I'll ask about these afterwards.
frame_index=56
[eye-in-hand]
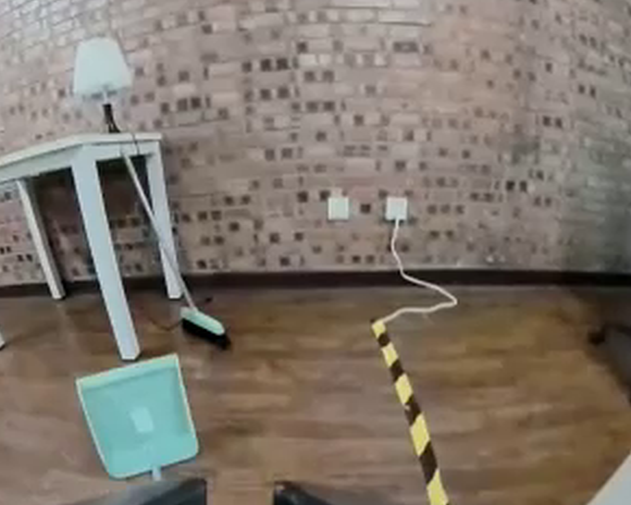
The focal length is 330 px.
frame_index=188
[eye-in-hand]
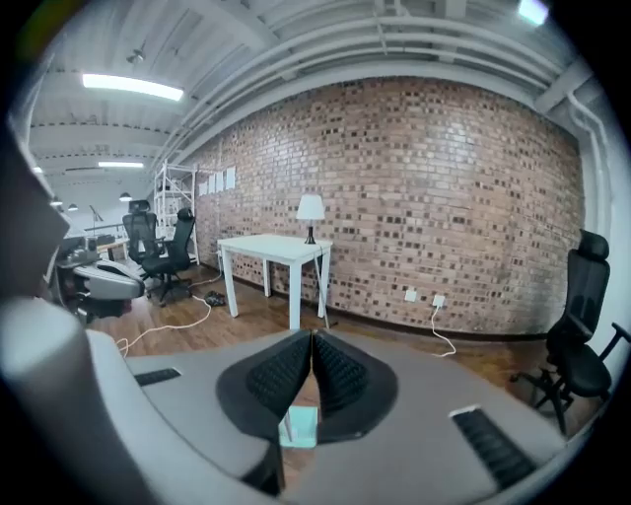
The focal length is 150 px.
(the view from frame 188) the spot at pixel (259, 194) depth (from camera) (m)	1.545
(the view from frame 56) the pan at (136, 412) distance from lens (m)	0.592
